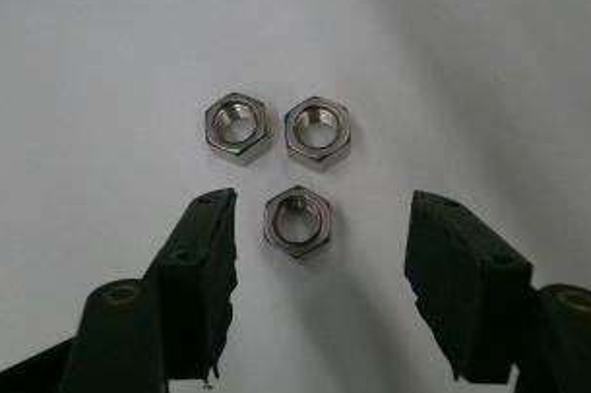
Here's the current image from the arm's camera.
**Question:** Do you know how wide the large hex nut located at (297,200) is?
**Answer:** 21mm

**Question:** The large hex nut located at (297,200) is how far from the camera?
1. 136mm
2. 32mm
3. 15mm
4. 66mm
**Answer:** 1. 136mm

